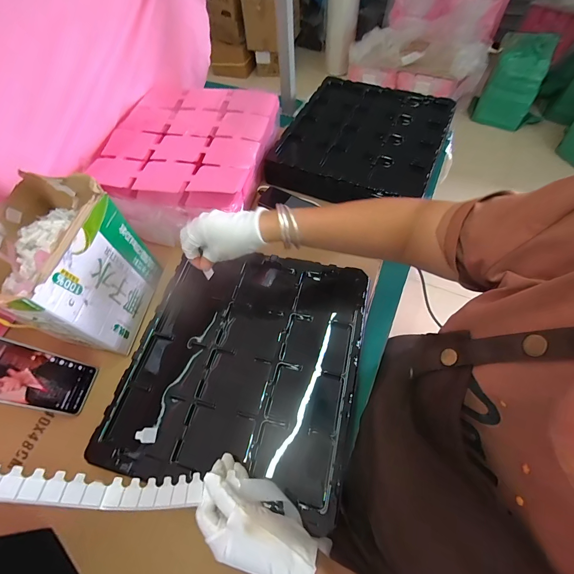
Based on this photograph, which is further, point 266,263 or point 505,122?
point 505,122

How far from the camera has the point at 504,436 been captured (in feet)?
0.815

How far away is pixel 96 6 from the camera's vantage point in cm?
55.0

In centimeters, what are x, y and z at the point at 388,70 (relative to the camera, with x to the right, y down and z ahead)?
(67.1, -143.7, 205.3)

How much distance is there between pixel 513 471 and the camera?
240 millimetres

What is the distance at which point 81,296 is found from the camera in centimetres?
42.1

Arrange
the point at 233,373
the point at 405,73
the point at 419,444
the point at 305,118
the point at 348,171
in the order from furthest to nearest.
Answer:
1. the point at 405,73
2. the point at 305,118
3. the point at 348,171
4. the point at 233,373
5. the point at 419,444

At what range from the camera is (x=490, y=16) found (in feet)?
6.627

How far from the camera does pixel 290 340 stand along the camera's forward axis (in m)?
0.483

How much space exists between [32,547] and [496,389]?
1.787ft

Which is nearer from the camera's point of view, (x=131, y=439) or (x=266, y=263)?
(x=131, y=439)

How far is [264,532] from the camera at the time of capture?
0.299m

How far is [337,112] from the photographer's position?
2.475ft

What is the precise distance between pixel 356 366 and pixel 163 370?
0.295 metres

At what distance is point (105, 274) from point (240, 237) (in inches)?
8.68

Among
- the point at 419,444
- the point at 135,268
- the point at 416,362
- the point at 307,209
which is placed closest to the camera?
the point at 419,444

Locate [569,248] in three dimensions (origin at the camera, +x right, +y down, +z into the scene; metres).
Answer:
(0.215, -0.029, 0.235)

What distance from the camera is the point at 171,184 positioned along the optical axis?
54.6 cm

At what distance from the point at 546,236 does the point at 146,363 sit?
50.8cm

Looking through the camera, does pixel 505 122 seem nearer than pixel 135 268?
No

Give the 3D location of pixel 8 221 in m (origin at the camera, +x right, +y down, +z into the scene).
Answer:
(-0.403, -0.095, 0.447)

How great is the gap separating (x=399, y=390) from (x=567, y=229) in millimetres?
221

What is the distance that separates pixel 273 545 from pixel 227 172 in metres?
0.527
